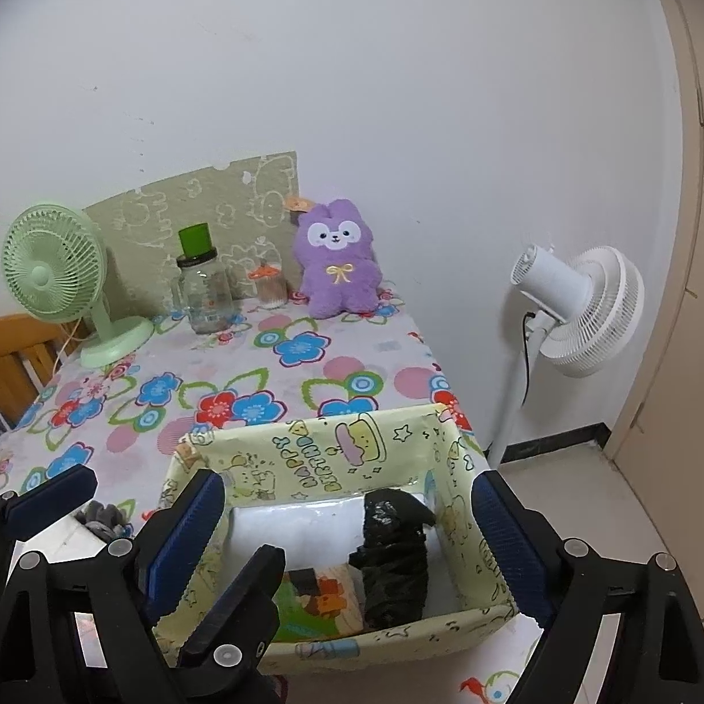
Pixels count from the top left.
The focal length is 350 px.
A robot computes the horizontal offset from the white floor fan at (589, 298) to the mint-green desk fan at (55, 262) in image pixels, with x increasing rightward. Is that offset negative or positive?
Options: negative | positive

negative

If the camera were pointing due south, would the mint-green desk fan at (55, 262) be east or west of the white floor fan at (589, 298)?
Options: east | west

east

